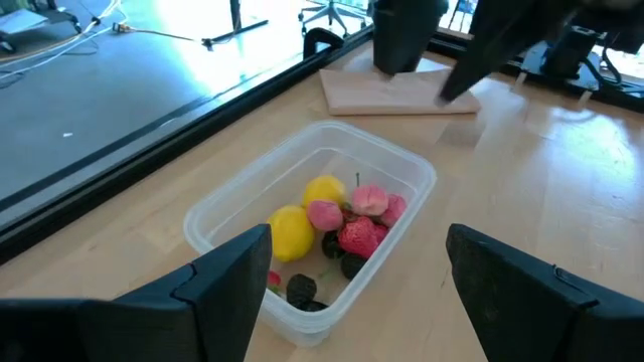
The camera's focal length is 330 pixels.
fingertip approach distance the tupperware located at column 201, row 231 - 0.097 metres.
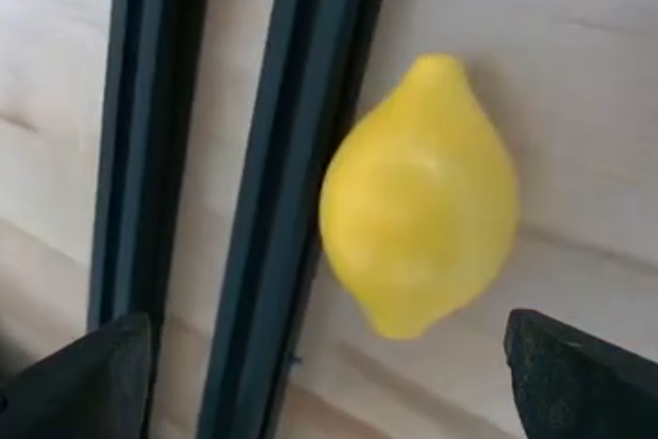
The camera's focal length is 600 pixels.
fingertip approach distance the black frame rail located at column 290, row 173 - 0.064 metres.
